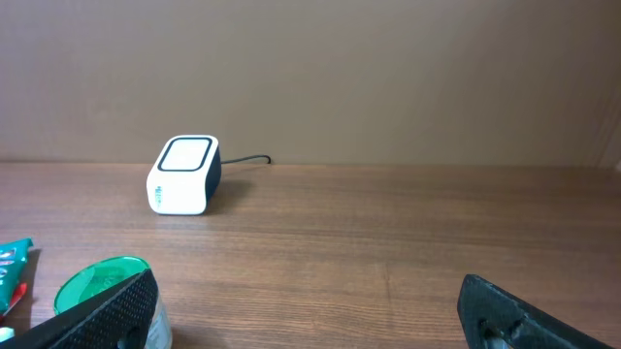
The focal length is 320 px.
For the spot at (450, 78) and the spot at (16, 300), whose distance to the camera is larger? The spot at (450, 78) sits farther back.
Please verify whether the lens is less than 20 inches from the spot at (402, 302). Yes.
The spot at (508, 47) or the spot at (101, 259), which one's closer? The spot at (101, 259) is closer.
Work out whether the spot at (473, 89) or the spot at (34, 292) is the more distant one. The spot at (473, 89) sits farther back.
